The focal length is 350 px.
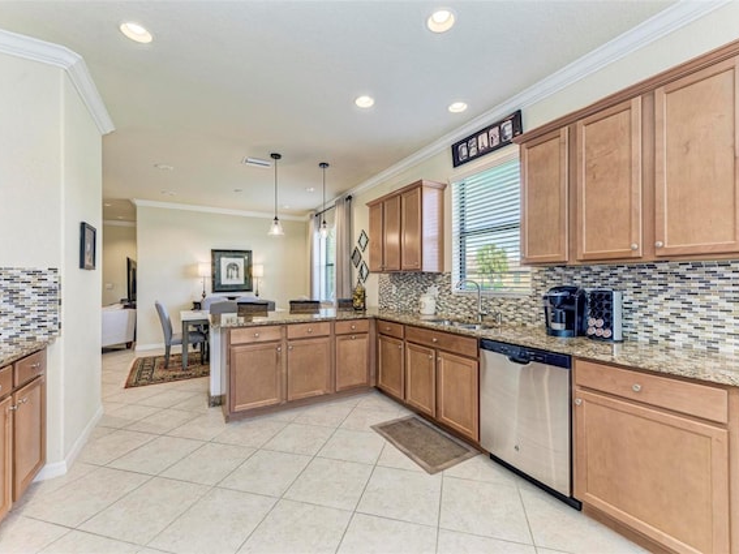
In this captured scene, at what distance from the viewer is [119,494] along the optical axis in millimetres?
2110

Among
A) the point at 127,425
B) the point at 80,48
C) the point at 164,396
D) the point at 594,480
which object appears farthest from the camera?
the point at 164,396

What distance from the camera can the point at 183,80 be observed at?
2.64 meters

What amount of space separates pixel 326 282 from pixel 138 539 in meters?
5.59

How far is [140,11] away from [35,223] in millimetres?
1479

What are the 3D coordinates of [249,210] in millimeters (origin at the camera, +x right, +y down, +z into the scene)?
(-2567, -1429, 7511)

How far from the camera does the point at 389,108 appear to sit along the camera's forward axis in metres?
3.06

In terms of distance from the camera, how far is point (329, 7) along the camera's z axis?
6.27 ft

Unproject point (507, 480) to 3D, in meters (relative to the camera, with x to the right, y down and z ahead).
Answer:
(0.89, 1.31, 2.20)

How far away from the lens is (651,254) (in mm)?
1776

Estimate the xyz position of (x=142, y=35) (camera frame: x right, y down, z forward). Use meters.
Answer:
(-1.40, -1.49, 2.17)

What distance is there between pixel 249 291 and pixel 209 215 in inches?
69.5

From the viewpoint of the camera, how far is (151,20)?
6.68 ft

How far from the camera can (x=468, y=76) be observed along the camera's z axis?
255 centimetres

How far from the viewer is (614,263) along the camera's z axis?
6.54 ft

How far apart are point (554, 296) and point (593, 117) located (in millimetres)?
1116

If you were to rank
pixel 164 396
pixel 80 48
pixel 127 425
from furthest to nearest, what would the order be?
pixel 164 396, pixel 127 425, pixel 80 48

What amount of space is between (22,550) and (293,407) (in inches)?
78.3

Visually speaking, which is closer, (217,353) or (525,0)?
(525,0)

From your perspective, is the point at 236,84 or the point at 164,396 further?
the point at 164,396

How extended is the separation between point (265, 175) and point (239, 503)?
4185 millimetres

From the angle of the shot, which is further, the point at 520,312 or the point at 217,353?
the point at 217,353

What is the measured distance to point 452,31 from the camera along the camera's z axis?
2097 millimetres
